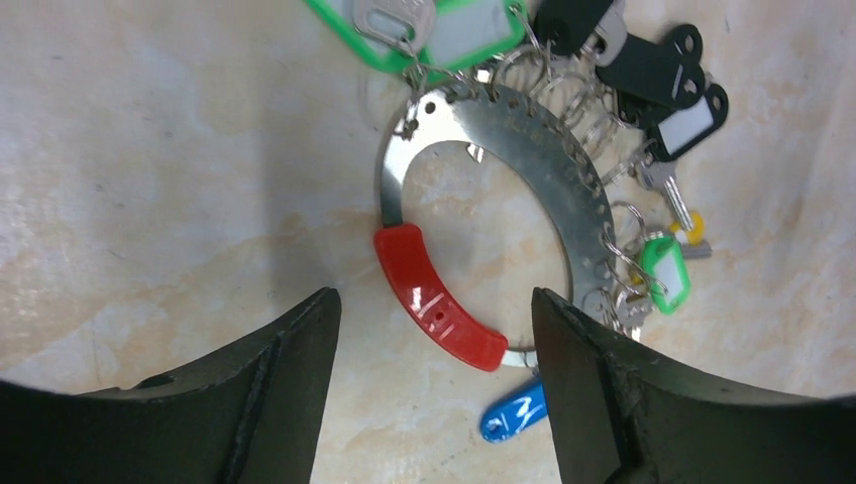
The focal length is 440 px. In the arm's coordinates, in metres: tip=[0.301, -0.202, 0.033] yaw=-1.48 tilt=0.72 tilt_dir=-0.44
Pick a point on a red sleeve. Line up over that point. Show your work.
Red sleeve: at (436, 310)
Going straight down, the gripper lands at: (419, 285)
Gap right in the image ≈ 0.007 m
Gap up in the image ≈ -0.012 m
Image right, in the arm's axes = (cos(yaw), sin(yaw)) = (cos(-1.48), sin(-1.48)) = (0.091, -0.996)
Image up, in the arm's axes = (-sin(yaw), cos(yaw)) = (0.996, 0.091)
Move = gap right · image right + gap up · image up = 0.007 · (0.091, -0.996) + (-0.012) · (0.996, 0.091) = (-0.011, -0.008) m
Target = tip + move = (0.301, -0.202) + (-0.011, -0.008) = (0.290, -0.210) m
Length of the move = √((-0.011)² + (-0.008)²) = 0.014 m
Lined up already (within 0.02 m)? 0.014 < 0.02, so yes
